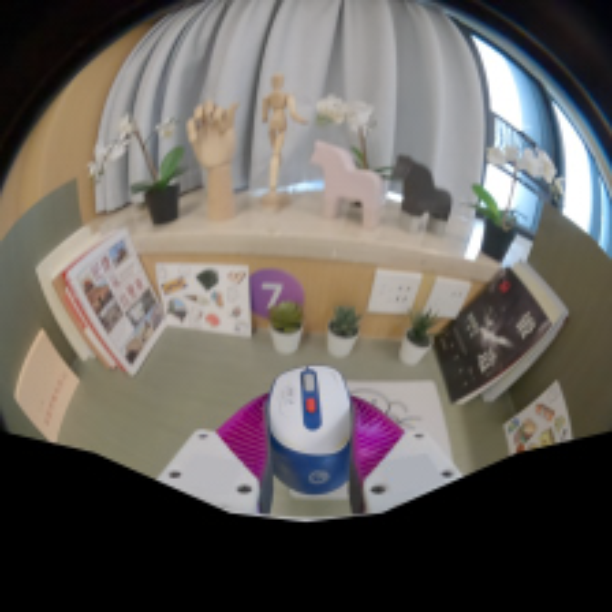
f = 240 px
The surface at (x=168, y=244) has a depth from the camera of 15.4 inches.
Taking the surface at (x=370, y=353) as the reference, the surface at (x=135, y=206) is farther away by 6.6 inches.
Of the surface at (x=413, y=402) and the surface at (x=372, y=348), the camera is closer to the surface at (x=413, y=402).
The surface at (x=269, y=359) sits 17.3 inches from the camera.
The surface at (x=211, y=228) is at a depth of 15.5 inches.
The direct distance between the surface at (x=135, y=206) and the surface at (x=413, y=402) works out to 39.1 inches.
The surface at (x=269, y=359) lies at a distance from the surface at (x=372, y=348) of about 8.3 inches.
